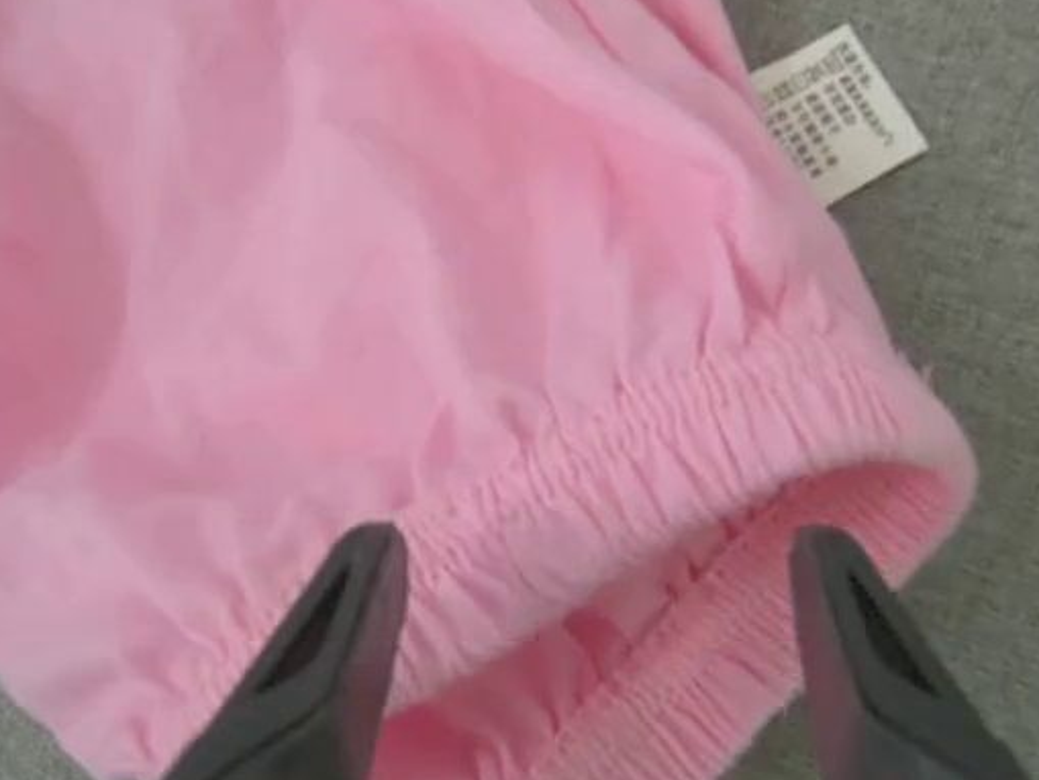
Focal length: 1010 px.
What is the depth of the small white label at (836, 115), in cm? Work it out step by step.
True size ≈ 2.5 cm
Edges: (796, 51), (876, 180)
Size in the image = √((876 − 796)² + (180 − 51)²) = 152 px
Distance = focal length × true size / size in the image = 1010 × 2.5 / 152 = 16.6 cm
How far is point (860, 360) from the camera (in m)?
0.12
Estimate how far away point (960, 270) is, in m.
0.15
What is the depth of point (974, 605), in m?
0.15
